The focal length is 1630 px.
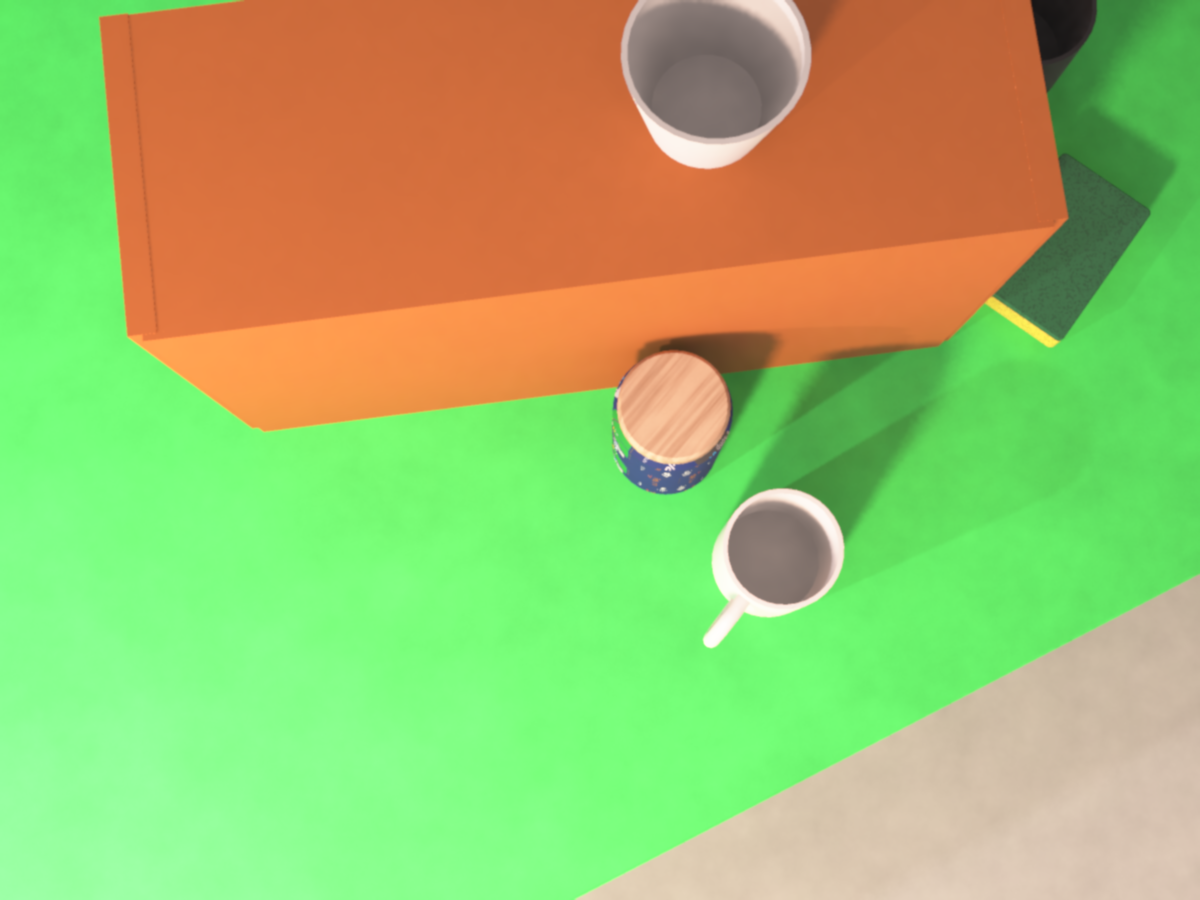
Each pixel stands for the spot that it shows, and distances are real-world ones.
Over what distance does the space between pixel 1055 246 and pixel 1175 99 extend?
15.5 centimetres

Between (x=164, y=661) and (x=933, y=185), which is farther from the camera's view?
(x=164, y=661)

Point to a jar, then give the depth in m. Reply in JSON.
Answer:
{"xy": [670, 421], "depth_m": 0.984}

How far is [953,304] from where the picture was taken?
3.314 feet

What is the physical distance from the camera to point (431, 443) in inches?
44.75

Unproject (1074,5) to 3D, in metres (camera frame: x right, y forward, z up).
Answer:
(0.327, 1.123, 0.306)

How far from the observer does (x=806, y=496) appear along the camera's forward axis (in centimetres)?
102.7

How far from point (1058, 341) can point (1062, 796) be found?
773 millimetres

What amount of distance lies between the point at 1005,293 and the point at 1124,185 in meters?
0.130

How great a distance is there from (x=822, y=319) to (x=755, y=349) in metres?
0.077

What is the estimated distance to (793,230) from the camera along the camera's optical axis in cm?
84.8

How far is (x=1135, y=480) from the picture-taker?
113.1 centimetres

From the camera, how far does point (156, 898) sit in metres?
1.093

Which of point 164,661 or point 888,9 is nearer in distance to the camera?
point 888,9

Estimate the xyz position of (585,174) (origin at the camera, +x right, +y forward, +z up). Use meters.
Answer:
(-0.008, 0.853, 0.144)

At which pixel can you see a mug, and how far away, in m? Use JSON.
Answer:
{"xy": [774, 557], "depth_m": 1.120}

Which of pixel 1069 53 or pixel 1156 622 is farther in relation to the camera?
pixel 1156 622

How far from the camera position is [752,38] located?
830mm

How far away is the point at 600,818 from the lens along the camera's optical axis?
1099 mm
